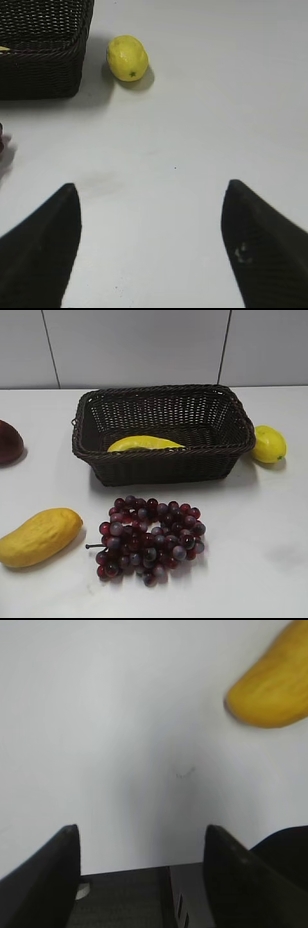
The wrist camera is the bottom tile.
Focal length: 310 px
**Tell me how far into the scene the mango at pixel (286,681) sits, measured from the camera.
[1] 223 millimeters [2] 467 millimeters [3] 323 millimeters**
[1]

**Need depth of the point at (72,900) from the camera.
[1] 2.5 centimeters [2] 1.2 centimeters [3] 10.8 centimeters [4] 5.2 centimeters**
[3]

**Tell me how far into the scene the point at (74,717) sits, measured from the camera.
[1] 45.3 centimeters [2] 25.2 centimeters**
[2]

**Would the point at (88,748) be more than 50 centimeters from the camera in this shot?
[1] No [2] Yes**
[1]

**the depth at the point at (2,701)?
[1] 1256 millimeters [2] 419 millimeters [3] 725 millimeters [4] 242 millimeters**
[4]

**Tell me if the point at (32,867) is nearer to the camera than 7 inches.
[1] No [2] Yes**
[2]

